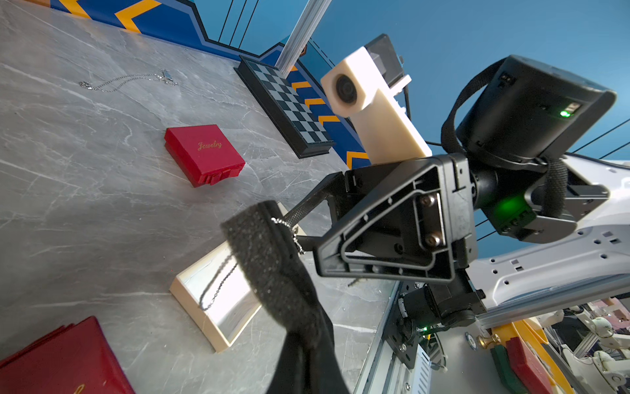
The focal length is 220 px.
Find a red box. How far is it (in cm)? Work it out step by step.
Location: (200, 148)
Edge pixels: (185, 127), (222, 179)
Apparent size = √((222 − 185)² + (179 − 127)²) = 64 px
Physical size ≈ 9.3 cm
Distance = focal length × physical size ÷ apparent size = 220 × 9.3 ÷ 64 = 32.0 cm
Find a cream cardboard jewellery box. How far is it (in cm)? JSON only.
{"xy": [230, 302], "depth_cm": 26.9}
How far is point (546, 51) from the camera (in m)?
0.505
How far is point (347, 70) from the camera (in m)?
0.141
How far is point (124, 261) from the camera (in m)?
0.229
